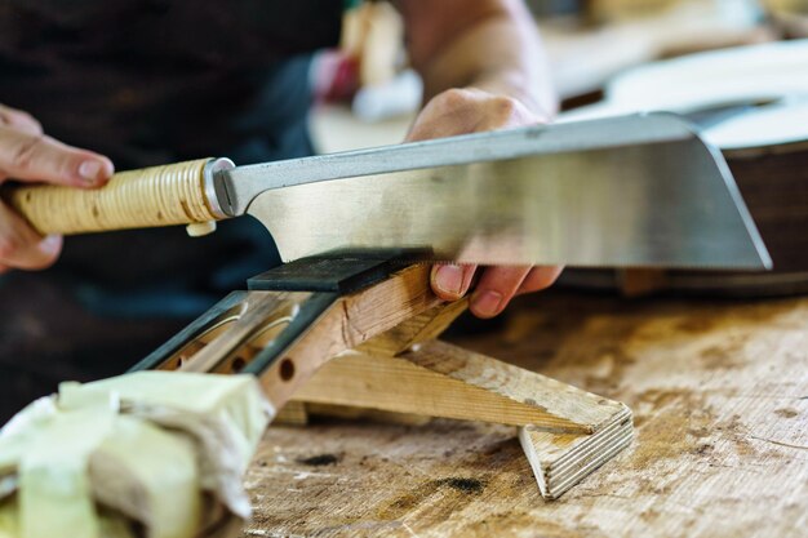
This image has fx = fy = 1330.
the cord-wrapped handle at pixel [128, 200] breadth ... 3 cm
object length the large metal blade ... 23 cm
required jaw opening for the large metal blade ... 6 cm
less depth (the large metal blade vs the cord-wrapped handle at pixel [128, 200]) ... The large metal blade
dist the cord-wrapped handle at pixel [128, 200] to the large metal blade at pixel [515, 199] ... 23 cm
